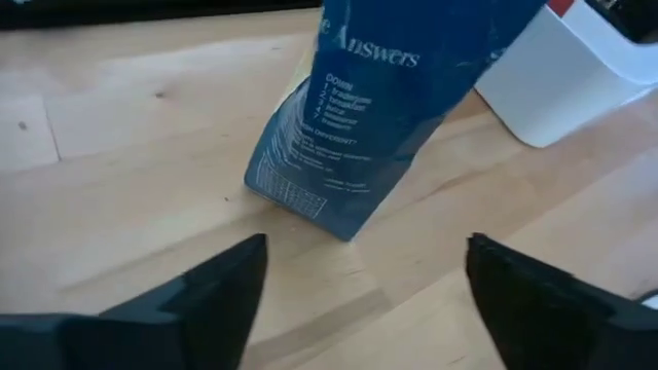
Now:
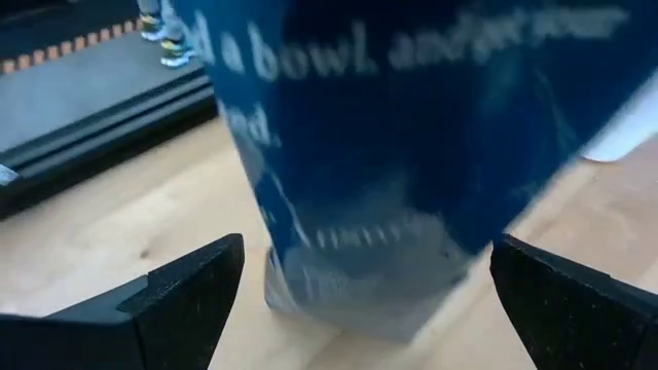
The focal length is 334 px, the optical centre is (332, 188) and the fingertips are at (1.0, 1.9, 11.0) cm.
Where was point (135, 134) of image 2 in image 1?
out of view
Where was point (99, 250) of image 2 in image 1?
[119, 80]
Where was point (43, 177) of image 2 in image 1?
[58, 3]
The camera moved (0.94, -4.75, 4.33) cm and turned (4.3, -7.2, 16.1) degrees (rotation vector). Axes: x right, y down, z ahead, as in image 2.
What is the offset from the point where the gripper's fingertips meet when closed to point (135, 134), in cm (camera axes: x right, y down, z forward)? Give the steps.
In image 1: out of view, so can't triangulate
Depth by eye ≈ 20.5 cm
Right of the camera = (x - centre x) × depth / focal length = (135 - 332) × 20.5 / 334 = -12.1 cm
Down from the camera = (y - centre y) × depth / focal length = (134 - 188) × 20.5 / 334 = -3.3 cm
From the fingertips = (right, down, depth) - fingertips = (-12.1, -3.3, 20.5) - (1.0, 1.9, 11.0) = (-13.1, -5.2, 9.5) cm
Between the fingers? no
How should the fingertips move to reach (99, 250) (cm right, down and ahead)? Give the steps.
In image 1: (119, 80)
Lens distortion: small
With the camera's turn undone = (119, 80) rotated by (-4.3, 7.2, -16.1) degrees = (160, 165)
Disparity in y = 165 - 250 = -85 px
Pixels from centre = 165 - 188 = -23 px
Depth = (focal length × move down - pixels from centre × move ahead) / disparity = (334 × (-4.75) - (-23) × 4.33) / (-85) = (-1586.5 - (-99.59)) / (-85) = -1486.91 / (-85) = 17.5 cm
Right of the camera ≈ -12.4 cm
Down from the camera ≈ 3.3 cm
From the fingertips = (right, down, depth) - fingertips = (-12.4, 3.3, 17.5) - (1.0, 1.9, 11.0) = (-13.4, 1.4, 6.5) cm
Between the fingers? no
